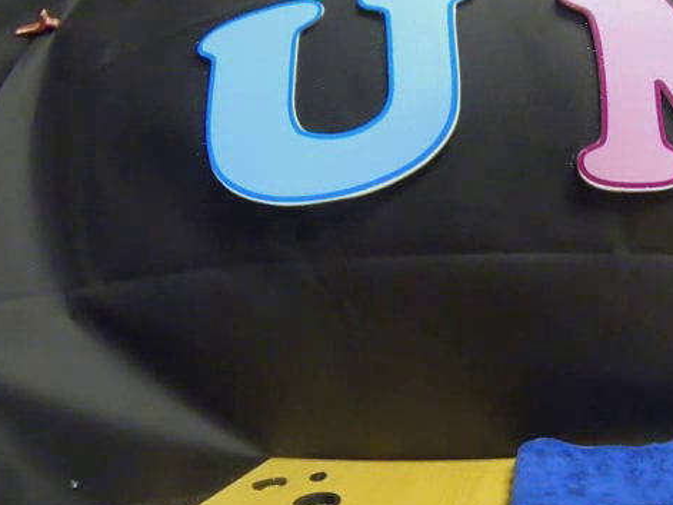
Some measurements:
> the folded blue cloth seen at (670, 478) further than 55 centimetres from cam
no
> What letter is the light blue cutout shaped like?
The letter U
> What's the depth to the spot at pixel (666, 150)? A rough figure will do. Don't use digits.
thirty-seven centimetres
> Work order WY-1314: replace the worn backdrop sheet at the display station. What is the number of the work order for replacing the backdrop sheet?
The work order number is WY-1314.
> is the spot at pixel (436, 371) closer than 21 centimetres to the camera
no
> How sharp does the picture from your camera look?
It looks a little soft, with fine detail slightly blurred.
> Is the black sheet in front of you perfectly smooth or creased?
Creased
